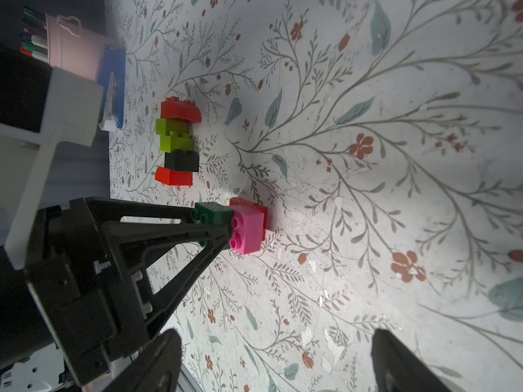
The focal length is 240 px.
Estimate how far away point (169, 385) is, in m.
0.09
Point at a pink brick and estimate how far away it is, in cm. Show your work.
Position in the image: (248, 218)
Edges: (233, 229), (263, 229)
Apparent span = 263 − 233 = 30 px
True span ≈ 2.5 cm
Depth = focal length × true span ÷ apparent span = 240 × 2.5 ÷ 30 = 20.0 cm
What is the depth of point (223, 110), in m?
0.27
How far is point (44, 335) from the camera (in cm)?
13.6
